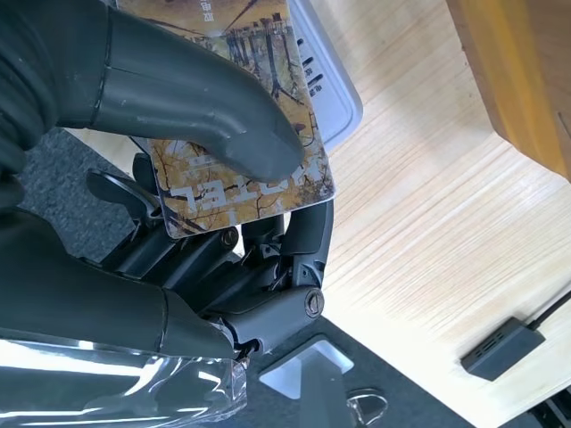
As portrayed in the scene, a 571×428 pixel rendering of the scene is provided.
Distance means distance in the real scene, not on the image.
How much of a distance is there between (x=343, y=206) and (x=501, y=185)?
112 millimetres

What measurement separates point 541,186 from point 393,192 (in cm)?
11.4

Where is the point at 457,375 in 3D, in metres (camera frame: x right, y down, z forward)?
(0.175, 0.166, 0.387)

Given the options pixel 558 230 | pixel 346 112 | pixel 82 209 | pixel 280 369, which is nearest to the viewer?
pixel 346 112

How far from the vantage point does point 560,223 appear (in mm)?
292

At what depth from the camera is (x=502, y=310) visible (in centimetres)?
33.9

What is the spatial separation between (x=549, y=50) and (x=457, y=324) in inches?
10.16

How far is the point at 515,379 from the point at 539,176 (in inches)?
11.18

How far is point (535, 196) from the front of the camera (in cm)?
26.8

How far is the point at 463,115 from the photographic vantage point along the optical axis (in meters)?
0.218

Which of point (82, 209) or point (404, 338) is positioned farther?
point (82, 209)

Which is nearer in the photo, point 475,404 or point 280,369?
point 475,404

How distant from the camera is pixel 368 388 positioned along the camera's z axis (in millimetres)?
1879

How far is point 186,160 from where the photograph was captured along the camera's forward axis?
120 mm

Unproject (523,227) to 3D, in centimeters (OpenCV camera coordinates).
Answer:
(17.7, 1.0, 28.4)

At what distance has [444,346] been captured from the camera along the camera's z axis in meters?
0.350

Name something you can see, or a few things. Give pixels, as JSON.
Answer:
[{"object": "yellow-brown printed hotel card", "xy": [237, 201]}]

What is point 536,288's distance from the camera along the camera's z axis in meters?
0.334
